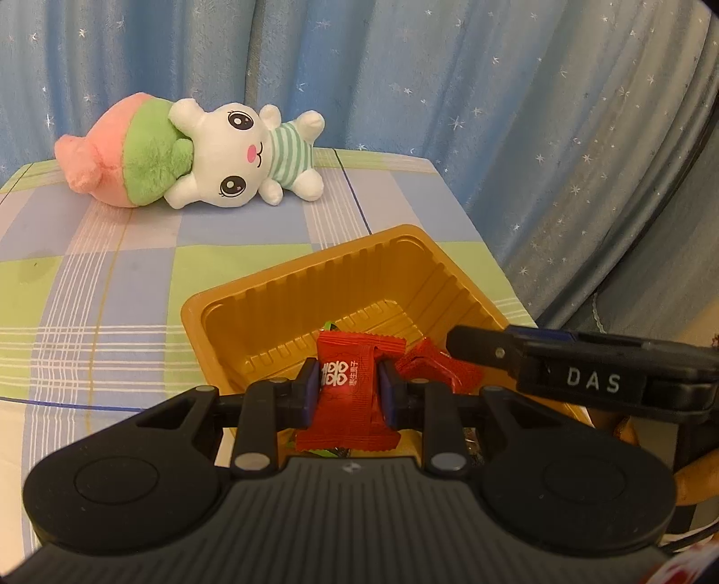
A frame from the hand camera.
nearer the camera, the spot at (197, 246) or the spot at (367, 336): spot at (367, 336)
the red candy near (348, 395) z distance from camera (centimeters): 14
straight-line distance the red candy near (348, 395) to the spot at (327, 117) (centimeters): 57
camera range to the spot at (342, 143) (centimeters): 59
